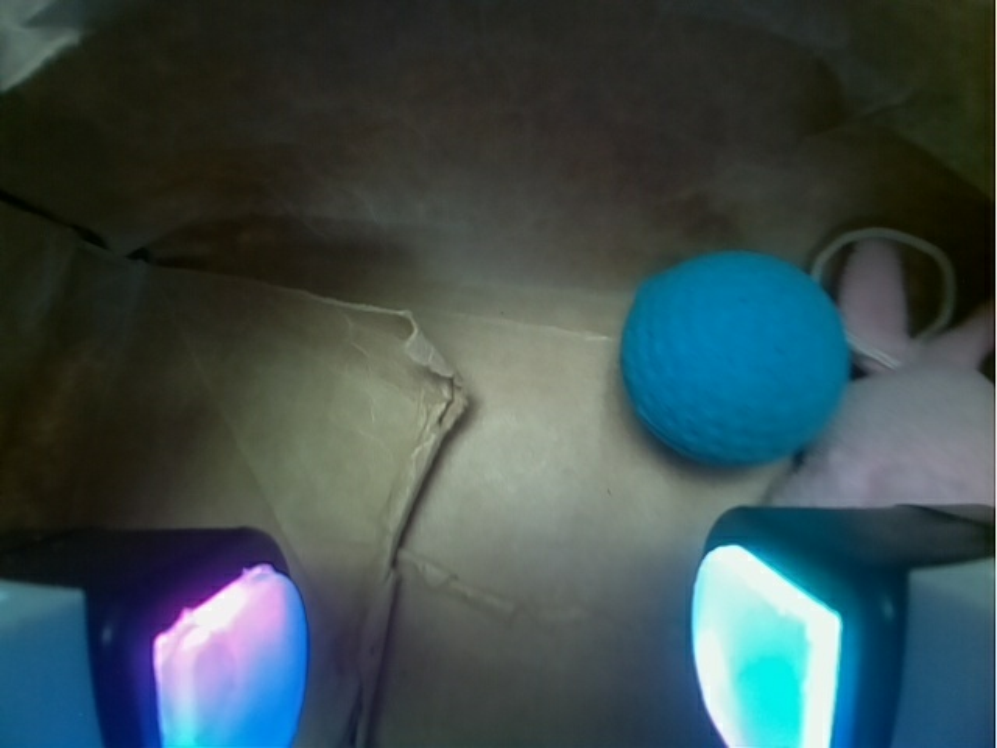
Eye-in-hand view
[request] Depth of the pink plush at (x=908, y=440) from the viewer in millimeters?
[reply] About 81 millimeters.
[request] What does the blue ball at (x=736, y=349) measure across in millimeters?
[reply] Around 38 millimeters across.
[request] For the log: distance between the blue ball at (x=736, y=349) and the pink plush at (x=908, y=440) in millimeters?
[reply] Straight line: 33 millimeters.
